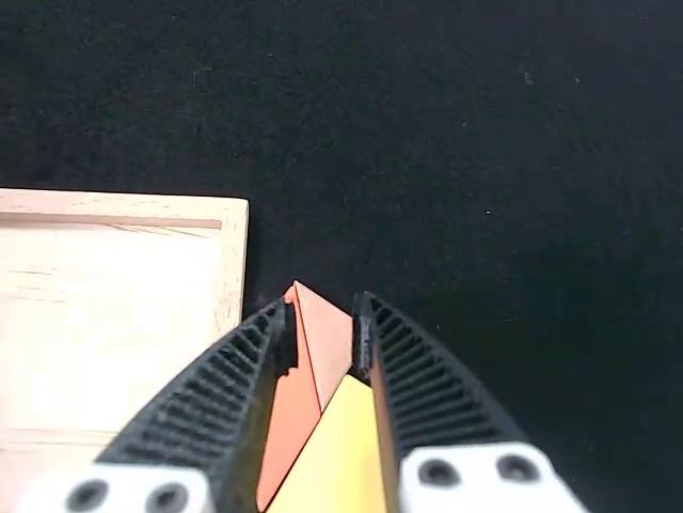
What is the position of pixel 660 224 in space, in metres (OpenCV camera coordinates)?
(0.154, -0.012, 0.230)

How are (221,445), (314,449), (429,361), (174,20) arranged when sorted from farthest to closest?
(174,20) > (314,449) > (429,361) > (221,445)

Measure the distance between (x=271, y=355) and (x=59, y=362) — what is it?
0.102 m

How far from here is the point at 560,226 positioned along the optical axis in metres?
0.223

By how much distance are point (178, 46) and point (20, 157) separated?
0.289ft

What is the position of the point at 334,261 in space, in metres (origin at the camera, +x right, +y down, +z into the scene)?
(0.000, 0.005, 0.203)

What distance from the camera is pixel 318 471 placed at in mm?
164

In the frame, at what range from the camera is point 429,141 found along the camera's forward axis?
0.232 meters

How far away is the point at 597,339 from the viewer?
204 millimetres

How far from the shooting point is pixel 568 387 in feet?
0.637

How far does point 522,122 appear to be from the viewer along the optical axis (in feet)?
0.800

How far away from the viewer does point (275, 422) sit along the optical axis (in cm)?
17.0

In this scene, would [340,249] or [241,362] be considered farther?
[340,249]

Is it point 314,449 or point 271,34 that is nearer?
point 314,449

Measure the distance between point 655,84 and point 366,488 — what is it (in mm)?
258

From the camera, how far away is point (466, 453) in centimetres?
7.9

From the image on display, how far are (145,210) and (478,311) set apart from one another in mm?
143

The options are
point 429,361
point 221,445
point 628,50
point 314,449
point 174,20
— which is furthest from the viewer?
point 628,50

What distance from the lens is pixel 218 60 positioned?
9.26 inches

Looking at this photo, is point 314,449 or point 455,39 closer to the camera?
point 314,449

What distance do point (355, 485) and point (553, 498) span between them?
0.345 ft

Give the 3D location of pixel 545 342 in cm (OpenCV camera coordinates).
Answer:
(8.7, 3.8, 20.0)

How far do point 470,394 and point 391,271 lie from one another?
0.363 feet
